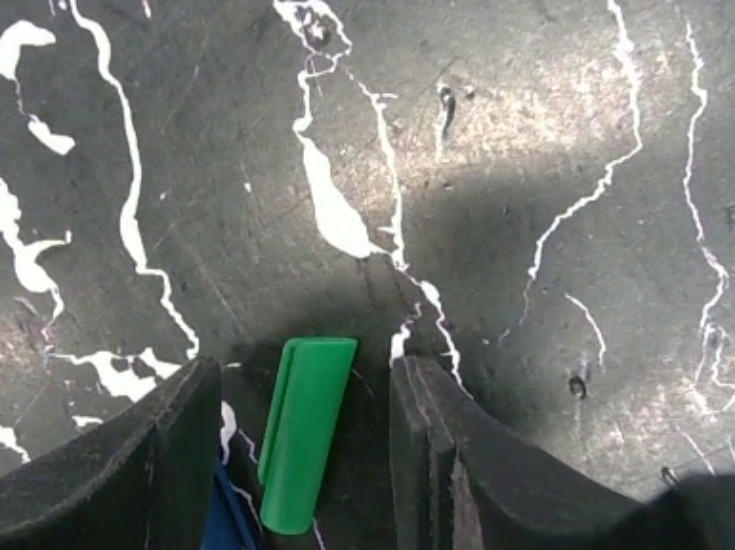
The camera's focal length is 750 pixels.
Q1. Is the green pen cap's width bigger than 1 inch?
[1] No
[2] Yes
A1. 1

